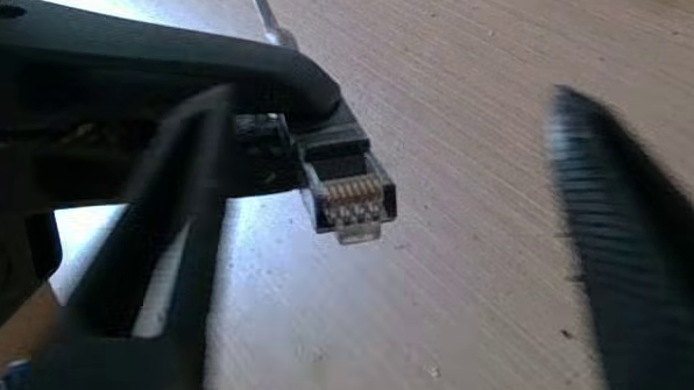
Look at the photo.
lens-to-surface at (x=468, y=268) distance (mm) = 381
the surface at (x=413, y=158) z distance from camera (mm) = 425
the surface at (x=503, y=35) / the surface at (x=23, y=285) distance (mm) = 308
